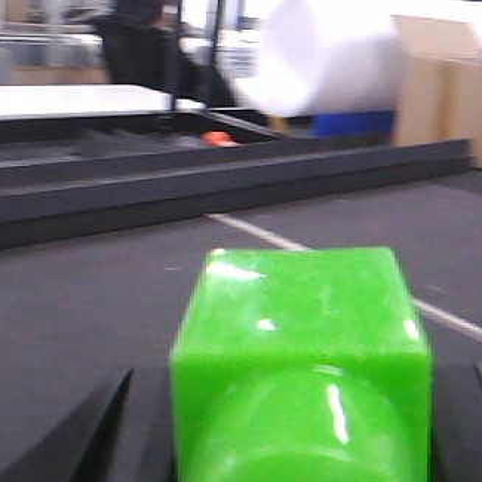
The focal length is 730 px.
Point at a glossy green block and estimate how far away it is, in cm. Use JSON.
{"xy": [301, 359], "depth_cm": 10.4}
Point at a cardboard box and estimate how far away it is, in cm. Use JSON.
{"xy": [457, 95], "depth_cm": 179.8}
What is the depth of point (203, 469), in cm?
9.4
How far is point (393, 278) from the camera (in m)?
0.124
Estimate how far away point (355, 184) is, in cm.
153.2
